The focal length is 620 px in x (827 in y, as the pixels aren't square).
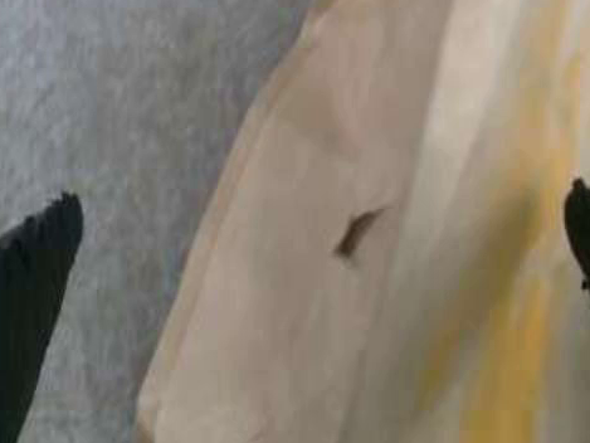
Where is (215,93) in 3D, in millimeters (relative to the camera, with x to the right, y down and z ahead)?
(-26, -32, 203)

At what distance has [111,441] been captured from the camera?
198mm

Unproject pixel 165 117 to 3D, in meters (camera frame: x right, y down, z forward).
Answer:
(-0.043, -0.026, 0.205)

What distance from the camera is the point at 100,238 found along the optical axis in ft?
0.667

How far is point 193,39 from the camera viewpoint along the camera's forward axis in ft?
0.675

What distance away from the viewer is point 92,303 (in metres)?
0.202

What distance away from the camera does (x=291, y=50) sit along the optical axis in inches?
7.52

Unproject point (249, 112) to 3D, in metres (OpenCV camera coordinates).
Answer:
(-0.014, -0.026, 0.191)

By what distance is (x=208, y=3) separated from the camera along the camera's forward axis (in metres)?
0.206

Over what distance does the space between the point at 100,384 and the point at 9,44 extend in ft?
0.310

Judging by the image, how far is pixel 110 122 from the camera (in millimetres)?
206

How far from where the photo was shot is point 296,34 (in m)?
0.202

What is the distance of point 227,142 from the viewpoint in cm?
20.2

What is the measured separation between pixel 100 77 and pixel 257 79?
5.4cm

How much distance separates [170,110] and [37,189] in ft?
0.165
